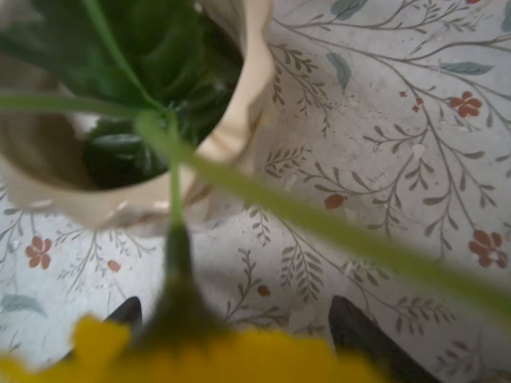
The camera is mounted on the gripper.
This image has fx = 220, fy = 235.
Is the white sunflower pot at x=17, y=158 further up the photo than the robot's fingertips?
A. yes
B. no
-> A
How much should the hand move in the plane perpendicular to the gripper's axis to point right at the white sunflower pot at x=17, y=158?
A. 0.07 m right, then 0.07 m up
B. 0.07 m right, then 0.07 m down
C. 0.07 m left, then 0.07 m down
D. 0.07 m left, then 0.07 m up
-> D
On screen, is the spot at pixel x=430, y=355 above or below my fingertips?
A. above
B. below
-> B
